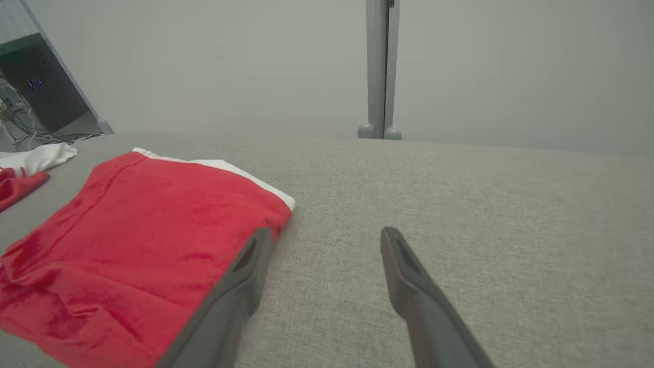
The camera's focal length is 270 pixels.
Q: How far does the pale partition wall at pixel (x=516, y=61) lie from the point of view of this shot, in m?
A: Estimated at 0.491 m.
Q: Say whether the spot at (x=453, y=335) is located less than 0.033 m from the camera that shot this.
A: no
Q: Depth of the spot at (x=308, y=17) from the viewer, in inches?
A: It's 22.4 in away.
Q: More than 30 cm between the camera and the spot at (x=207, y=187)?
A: no
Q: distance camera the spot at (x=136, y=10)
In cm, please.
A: I'd estimate 67.0 cm.
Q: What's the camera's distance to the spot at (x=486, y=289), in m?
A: 0.167 m or so.
